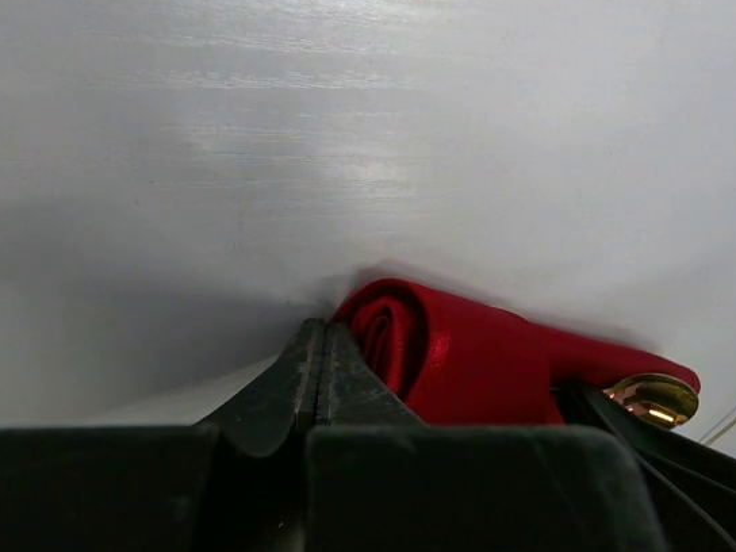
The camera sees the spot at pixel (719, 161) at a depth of 22.6 centimetres.
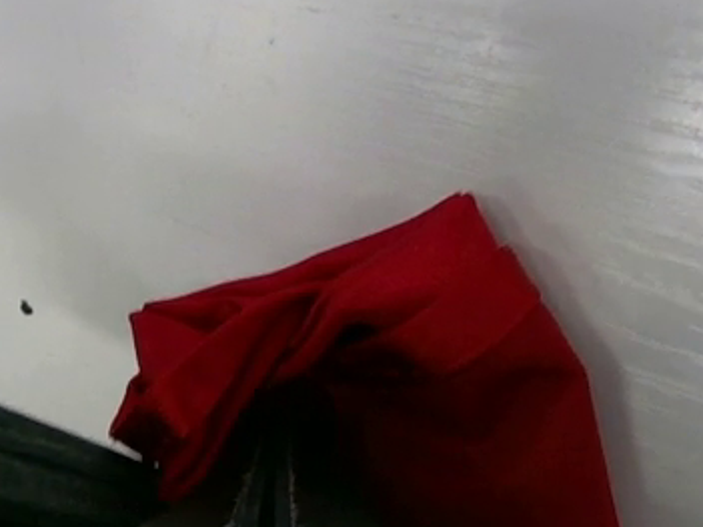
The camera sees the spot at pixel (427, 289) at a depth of 11.6 centimetres.
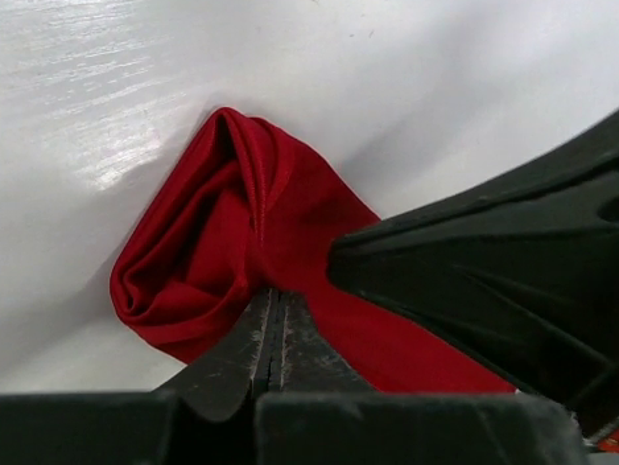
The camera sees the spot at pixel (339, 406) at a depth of 3.3 centimetres.
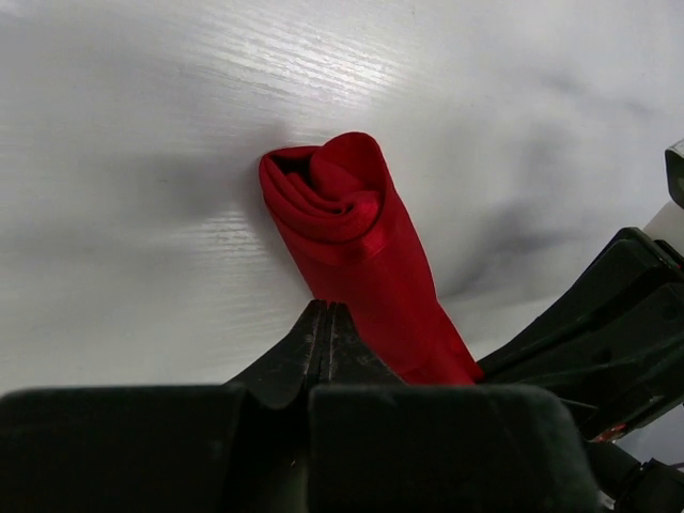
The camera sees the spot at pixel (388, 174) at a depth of 15.6 centimetres.
